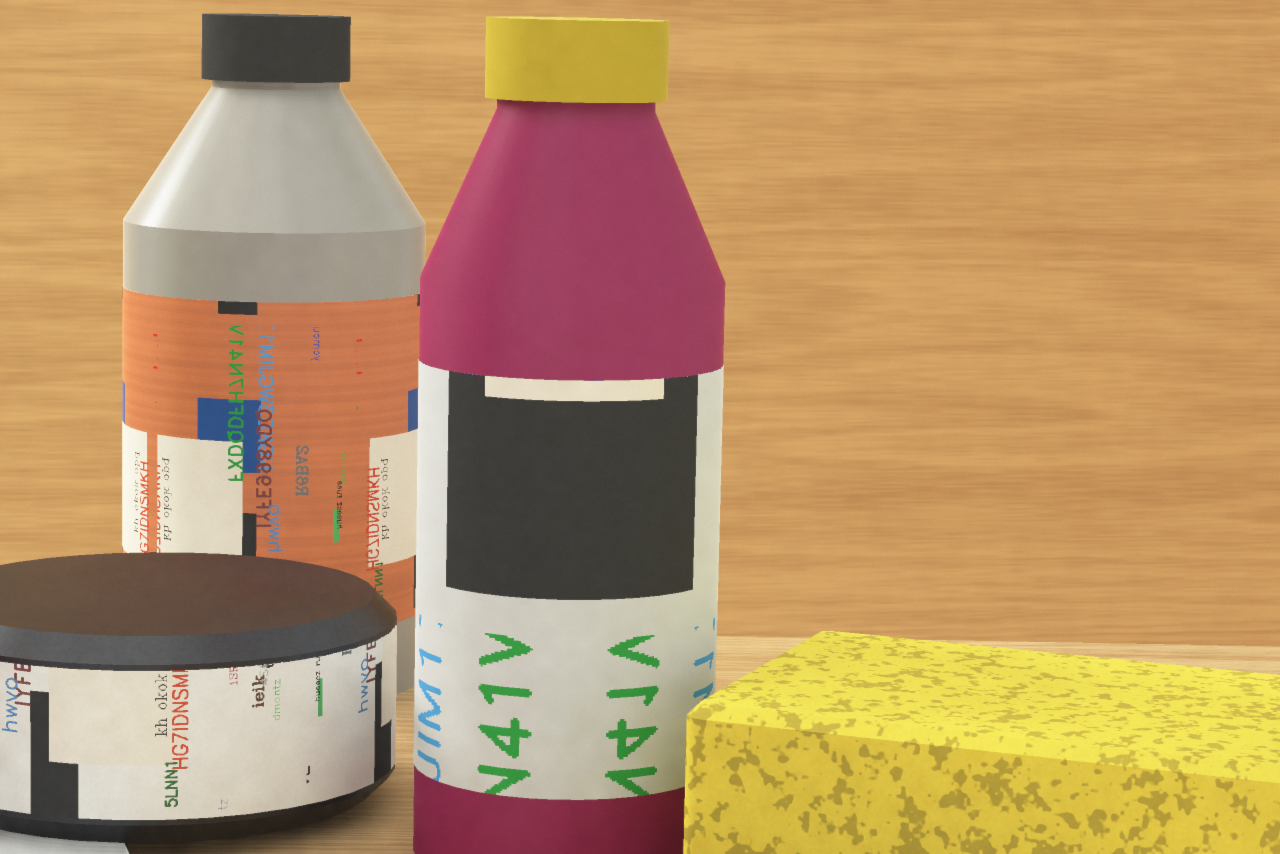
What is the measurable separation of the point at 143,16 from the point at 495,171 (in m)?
2.36

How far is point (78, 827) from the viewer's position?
53.2cm

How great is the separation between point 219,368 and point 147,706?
4.72 inches

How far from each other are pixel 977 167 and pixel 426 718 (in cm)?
248.9

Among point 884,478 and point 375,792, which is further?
point 884,478

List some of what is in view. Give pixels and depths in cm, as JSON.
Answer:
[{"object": "bottle", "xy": [566, 461], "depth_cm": 51.1}]

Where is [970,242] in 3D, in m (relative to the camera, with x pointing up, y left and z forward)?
(0.171, -0.306, 2.988)

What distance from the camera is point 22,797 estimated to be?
1.750 ft

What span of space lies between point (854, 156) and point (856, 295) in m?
0.13

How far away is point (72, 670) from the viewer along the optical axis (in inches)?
20.77

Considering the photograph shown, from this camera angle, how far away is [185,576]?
583 mm

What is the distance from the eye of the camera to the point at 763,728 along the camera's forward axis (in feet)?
1.60

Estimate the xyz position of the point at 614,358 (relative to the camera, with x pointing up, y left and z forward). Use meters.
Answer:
(0.011, 0.004, 0.510)

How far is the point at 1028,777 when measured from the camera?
473 millimetres

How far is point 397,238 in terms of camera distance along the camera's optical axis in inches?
25.35

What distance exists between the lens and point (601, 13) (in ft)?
9.50

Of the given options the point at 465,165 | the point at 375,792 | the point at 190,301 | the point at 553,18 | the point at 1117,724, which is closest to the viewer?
the point at 1117,724

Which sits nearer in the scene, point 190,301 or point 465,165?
point 190,301
